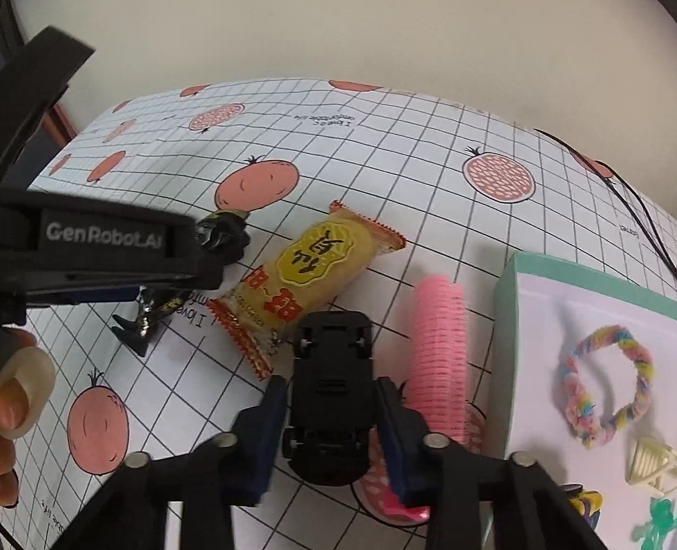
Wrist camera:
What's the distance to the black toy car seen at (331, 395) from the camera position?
~0.110 m

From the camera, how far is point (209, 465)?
~0.060 m

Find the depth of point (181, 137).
~0.299 m

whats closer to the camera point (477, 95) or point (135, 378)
point (135, 378)

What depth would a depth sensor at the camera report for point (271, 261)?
~0.151 m

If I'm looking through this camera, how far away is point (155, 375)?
~0.146 m

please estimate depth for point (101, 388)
~0.142 m

